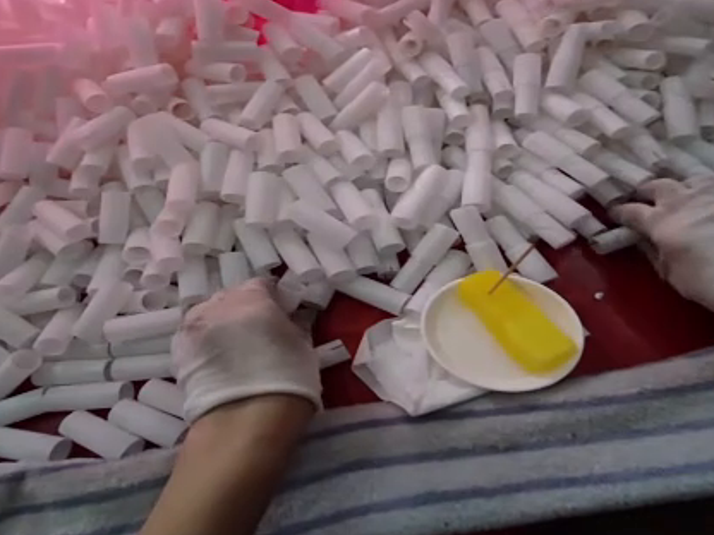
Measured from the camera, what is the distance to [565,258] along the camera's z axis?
41.6 cm

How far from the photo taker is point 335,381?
401 millimetres

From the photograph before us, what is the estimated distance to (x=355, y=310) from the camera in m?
0.42

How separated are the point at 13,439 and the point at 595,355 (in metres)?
0.39

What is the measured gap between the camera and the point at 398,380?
37.7cm

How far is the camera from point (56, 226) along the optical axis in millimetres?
412

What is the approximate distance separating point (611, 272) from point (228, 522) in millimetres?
321

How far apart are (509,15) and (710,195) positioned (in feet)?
0.88

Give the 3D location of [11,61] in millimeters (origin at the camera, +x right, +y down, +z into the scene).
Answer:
(-297, -233, 420)

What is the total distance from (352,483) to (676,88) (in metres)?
0.44

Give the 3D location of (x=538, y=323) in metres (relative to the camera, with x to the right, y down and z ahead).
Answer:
(0.115, 0.044, 0.359)

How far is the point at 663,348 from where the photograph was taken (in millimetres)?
370

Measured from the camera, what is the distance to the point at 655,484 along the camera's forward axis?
0.32 m

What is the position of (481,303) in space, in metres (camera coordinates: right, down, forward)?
(0.084, 0.030, 0.379)

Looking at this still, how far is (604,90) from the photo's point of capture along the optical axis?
1.350 ft

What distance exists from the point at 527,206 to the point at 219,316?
246 mm

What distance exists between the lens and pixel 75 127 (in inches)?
16.39
